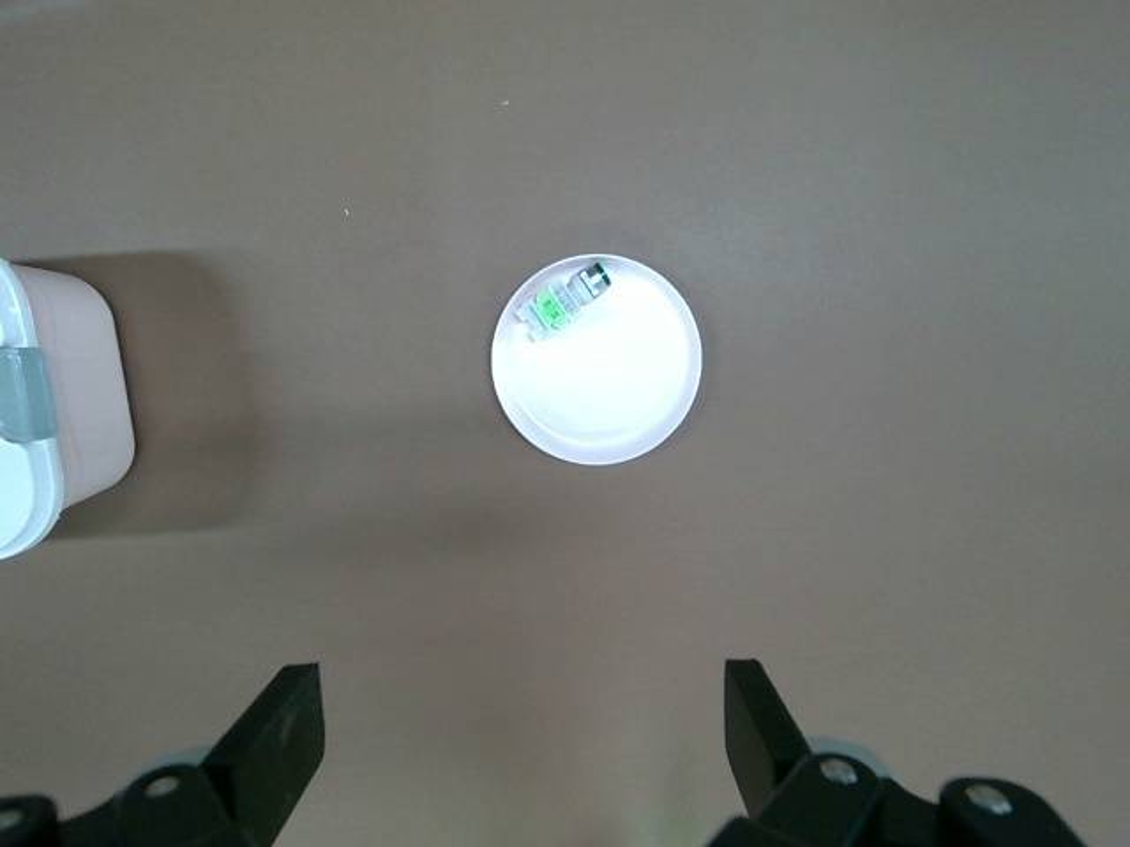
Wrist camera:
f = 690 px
How wide is the pink plate from the gripper's point of view? (in centimetres) No need to be exact. Tell me briefly.
Somewhere near 19 centimetres.
I want to know how far the box is from the camera. (in centimetres) No need to be exact. Tell me briefly.
Around 48 centimetres.
How far away from the viewer does the green-and-silver component sit? (in centimetres) No need to be exact. Tell me briefly.
Its depth is about 58 centimetres.
What is the depth value of the pink plate? (in centimetres) No need to be exact. Tell me briefly.
62 centimetres.
